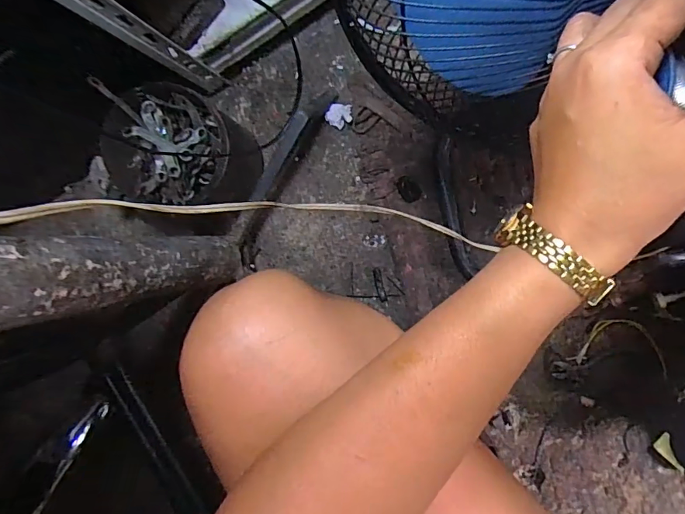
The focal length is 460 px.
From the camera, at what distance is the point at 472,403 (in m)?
0.203

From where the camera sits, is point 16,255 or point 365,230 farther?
point 365,230

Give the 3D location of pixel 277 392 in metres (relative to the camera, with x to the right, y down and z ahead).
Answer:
(-0.036, 0.076, 0.262)

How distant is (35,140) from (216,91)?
238mm

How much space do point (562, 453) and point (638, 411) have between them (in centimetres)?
10.6

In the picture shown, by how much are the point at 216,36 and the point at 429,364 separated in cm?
50.0

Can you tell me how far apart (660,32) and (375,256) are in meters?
0.456

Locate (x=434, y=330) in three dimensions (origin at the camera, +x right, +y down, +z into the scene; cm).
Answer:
(4.4, 3.5, 21.4)

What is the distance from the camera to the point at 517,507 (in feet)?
1.013

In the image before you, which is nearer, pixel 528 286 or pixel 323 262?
pixel 528 286

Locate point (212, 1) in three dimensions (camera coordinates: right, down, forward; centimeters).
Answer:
(-14.7, -29.3, 54.1)

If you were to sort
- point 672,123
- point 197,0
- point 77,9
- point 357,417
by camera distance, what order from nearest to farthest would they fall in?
1. point 672,123
2. point 357,417
3. point 77,9
4. point 197,0

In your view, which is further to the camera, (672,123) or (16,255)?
(16,255)

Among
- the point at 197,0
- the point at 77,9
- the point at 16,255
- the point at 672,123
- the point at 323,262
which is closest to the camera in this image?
the point at 672,123

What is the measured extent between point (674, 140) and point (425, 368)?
137 millimetres

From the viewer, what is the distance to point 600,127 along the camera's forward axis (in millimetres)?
178

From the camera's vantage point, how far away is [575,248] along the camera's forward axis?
0.189 meters

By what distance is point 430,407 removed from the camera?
0.658ft

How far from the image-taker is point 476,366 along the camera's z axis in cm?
19.9

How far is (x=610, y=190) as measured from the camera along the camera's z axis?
0.179m

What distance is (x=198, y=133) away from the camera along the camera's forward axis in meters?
0.519

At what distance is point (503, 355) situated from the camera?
199 millimetres
